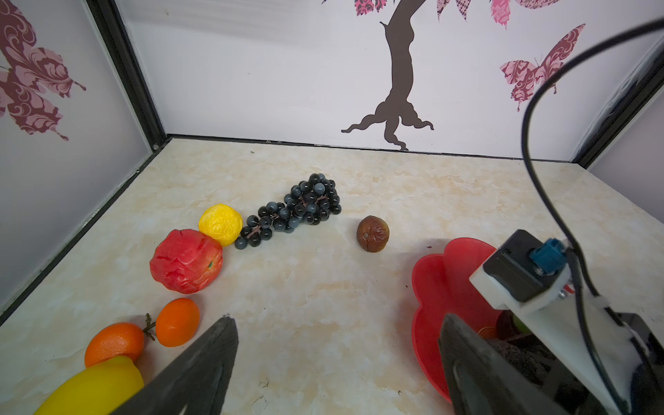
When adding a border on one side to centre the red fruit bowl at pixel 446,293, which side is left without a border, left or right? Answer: left
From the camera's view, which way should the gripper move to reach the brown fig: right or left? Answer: right
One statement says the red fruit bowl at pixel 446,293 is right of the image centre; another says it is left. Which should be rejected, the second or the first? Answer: the second
